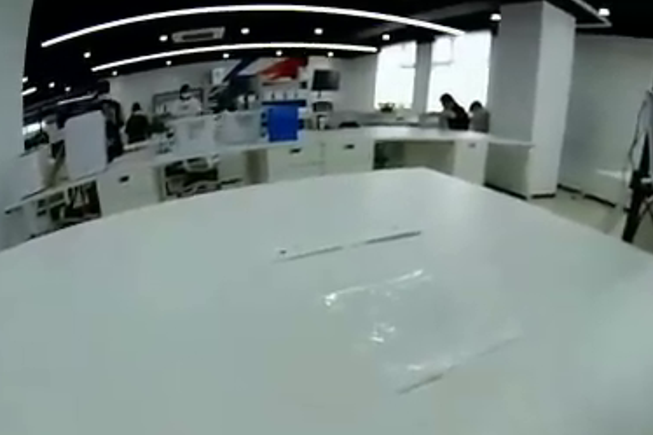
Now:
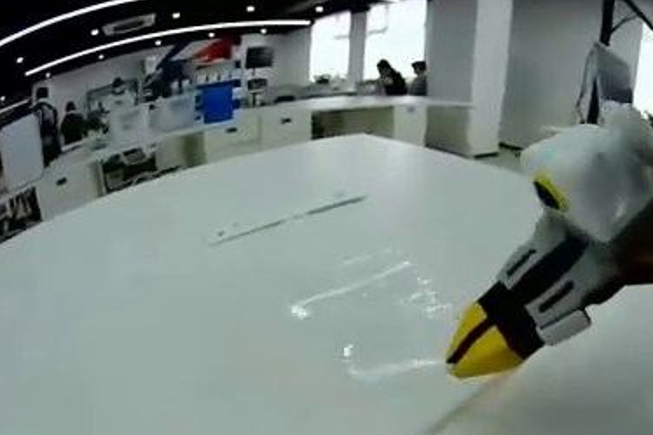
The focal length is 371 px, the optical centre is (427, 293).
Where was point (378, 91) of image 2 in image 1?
[440, 124]
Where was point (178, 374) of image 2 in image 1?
[236, 374]
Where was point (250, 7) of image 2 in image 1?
[318, 30]
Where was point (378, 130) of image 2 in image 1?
[438, 164]
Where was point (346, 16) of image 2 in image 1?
[412, 46]
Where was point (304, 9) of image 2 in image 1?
[371, 36]
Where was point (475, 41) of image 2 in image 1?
[537, 80]
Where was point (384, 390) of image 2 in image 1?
[424, 410]
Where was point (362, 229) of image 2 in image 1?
[417, 262]
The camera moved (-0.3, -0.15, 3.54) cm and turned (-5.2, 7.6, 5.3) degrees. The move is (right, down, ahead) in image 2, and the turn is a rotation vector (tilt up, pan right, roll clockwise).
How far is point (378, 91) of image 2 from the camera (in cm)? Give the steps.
In image 1: (440, 124)
Lens distortion: too large to triangulate
Depth ≈ 443.8 cm
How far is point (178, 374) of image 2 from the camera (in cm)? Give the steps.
In image 1: (236, 374)
Lens distortion: too large to triangulate
Depth ≈ 27.7 cm
